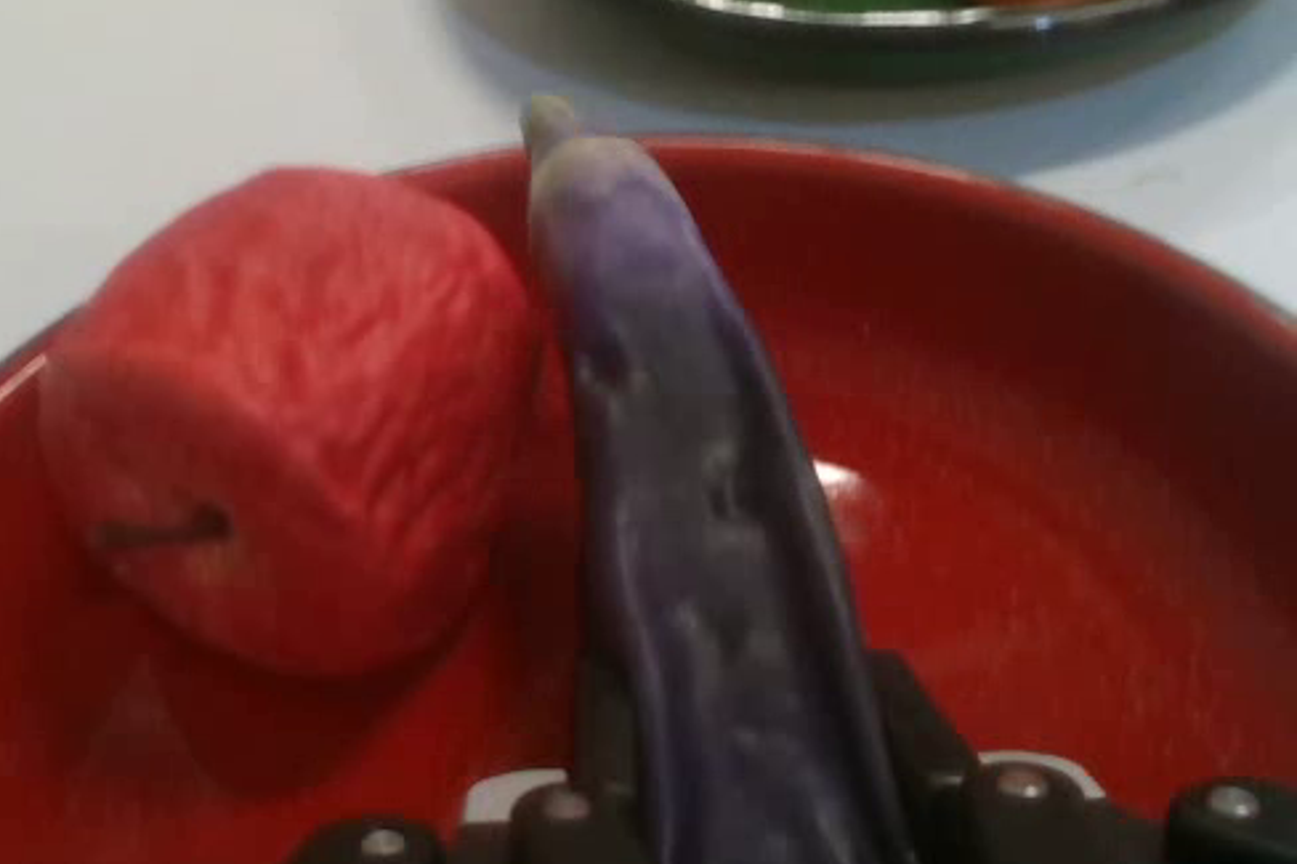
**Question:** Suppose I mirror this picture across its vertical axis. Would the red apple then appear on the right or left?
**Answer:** Right

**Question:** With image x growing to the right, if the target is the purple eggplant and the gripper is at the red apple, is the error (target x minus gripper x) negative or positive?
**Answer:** Positive

